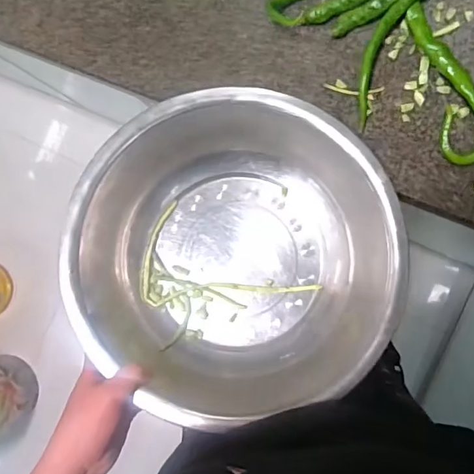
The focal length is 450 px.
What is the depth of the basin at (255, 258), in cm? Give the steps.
Opposite edges: (59, 258), (408, 258)
Actual size ≈ 35.7 cm
Apparent size = 408 − 59 = 349 px
Depth = focal length × actual size / apparent size = 450 × 35.7 / 349 = 46.0 cm
